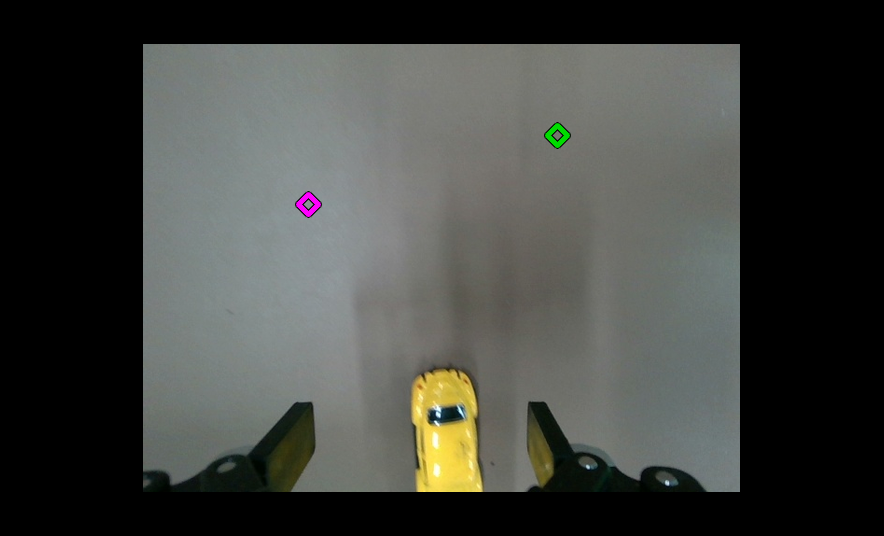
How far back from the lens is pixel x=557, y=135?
240mm
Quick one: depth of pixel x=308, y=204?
227mm
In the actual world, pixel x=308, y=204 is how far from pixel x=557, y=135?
169mm
